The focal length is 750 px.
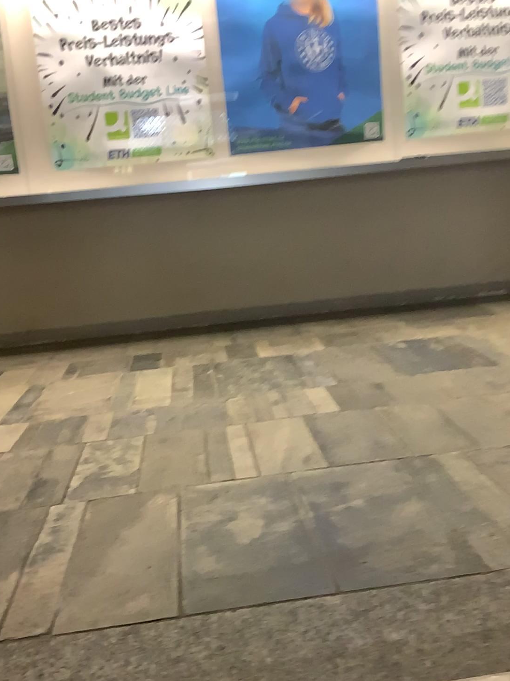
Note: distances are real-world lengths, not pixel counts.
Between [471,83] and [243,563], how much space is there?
330cm

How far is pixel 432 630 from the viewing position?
1.21 meters

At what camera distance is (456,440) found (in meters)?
2.03

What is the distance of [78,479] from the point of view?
2006 millimetres

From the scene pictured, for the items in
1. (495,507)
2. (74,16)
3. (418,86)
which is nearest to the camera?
(495,507)

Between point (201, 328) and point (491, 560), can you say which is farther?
point (201, 328)

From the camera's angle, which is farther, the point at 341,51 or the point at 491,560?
the point at 341,51

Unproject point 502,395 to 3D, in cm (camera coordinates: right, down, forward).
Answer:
(79, 17, 239)

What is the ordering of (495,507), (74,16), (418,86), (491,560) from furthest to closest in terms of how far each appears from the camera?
(418,86) > (74,16) > (495,507) > (491,560)

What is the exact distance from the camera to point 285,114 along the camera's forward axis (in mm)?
3903

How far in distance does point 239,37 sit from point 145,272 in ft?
4.34

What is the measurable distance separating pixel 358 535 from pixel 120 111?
2894mm

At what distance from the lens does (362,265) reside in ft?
13.6

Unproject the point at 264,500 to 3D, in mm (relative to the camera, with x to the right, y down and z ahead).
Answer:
(21, 375, 1775)

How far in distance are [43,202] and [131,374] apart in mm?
1240

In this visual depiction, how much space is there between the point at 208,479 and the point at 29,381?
1526 mm

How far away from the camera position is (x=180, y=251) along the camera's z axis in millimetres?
4018

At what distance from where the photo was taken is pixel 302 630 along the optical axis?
1246 millimetres

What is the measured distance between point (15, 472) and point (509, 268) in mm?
3089

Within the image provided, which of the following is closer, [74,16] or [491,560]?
[491,560]

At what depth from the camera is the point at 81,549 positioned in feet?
5.24

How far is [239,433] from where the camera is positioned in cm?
227

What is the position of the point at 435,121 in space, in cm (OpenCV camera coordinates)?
(98, -118, 399)
